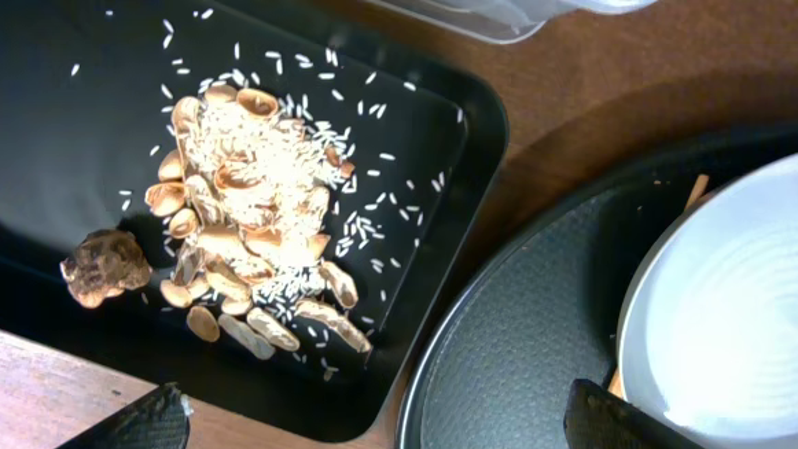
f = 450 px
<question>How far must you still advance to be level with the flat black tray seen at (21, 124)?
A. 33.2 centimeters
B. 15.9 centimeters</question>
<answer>B</answer>
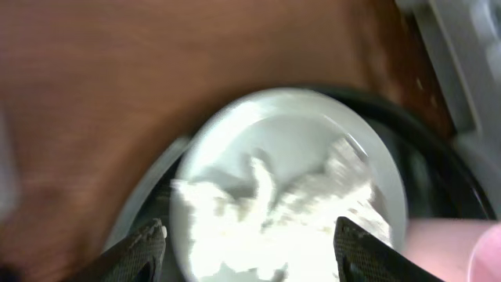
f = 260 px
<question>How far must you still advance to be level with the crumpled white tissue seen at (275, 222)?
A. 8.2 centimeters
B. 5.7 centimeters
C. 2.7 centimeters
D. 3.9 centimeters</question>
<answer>A</answer>
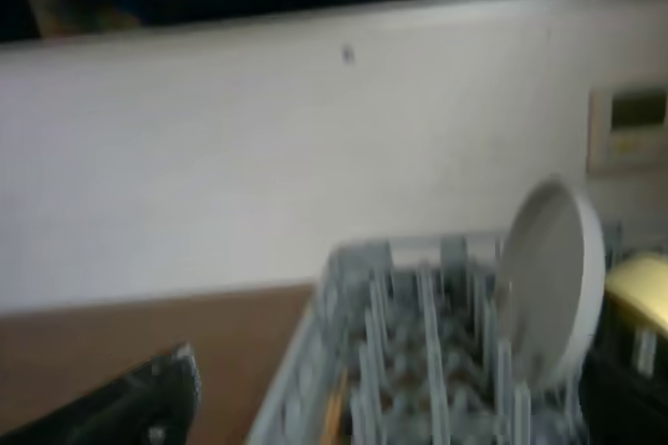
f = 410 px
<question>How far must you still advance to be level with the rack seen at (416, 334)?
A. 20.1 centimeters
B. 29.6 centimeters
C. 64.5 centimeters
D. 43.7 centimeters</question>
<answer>B</answer>
